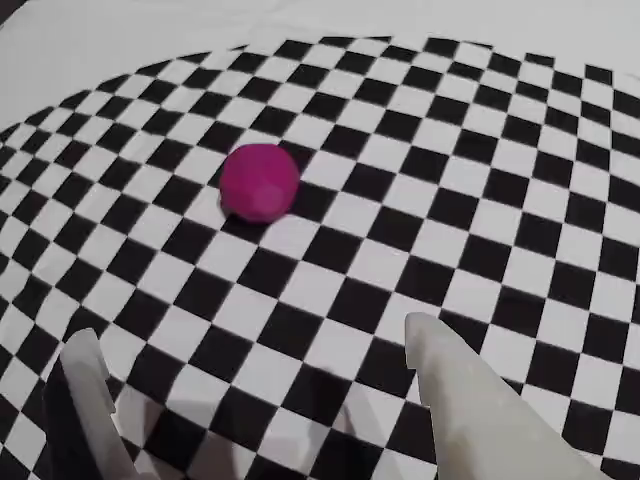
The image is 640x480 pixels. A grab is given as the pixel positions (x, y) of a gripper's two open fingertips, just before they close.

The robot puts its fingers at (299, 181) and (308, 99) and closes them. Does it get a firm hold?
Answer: No

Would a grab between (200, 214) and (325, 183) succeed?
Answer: Yes

